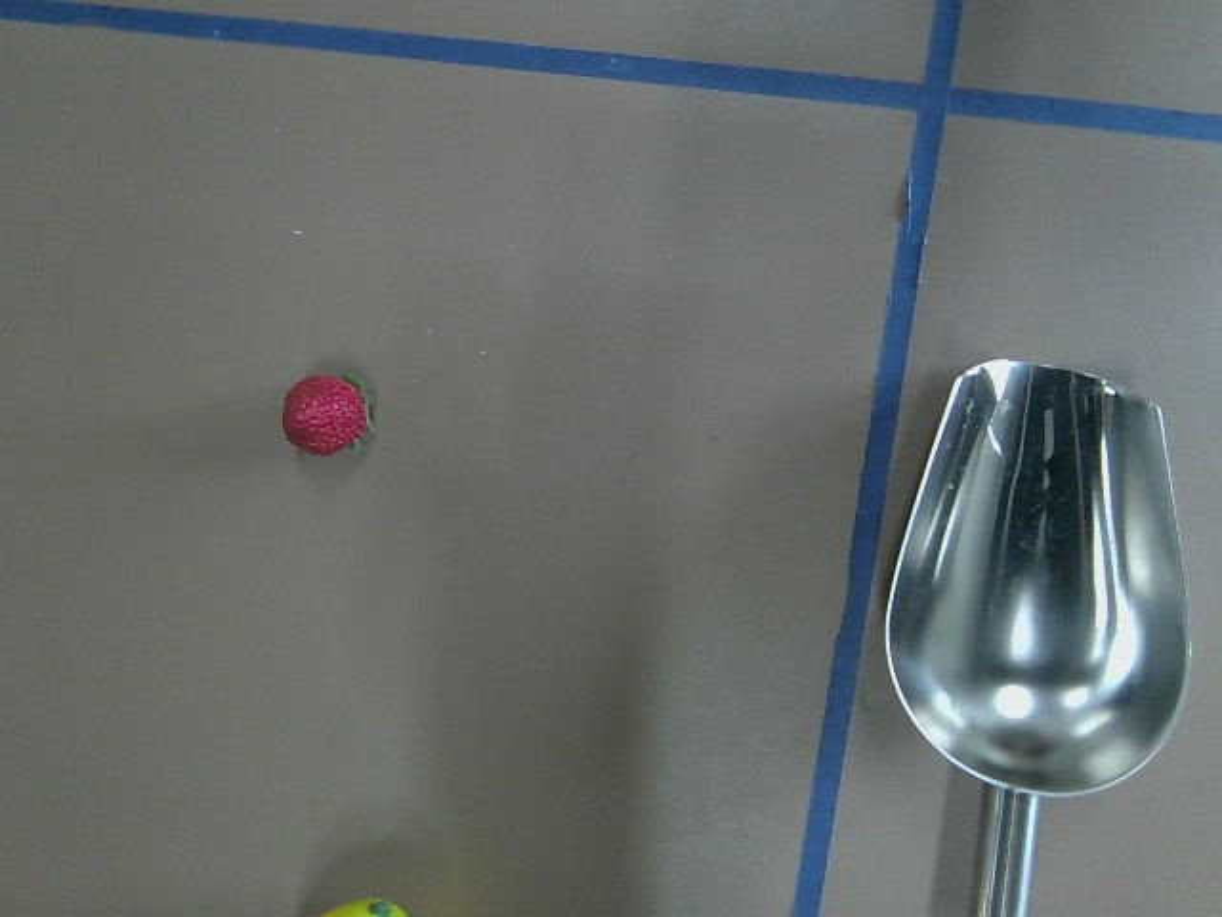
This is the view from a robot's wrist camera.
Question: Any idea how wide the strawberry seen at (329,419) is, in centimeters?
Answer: ~3.1 centimeters.

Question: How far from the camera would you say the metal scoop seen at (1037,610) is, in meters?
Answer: ~0.304 meters.

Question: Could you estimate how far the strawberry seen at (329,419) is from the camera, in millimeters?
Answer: ~333 millimeters.

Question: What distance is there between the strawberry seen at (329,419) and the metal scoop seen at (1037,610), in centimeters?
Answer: ~26.3 centimeters.

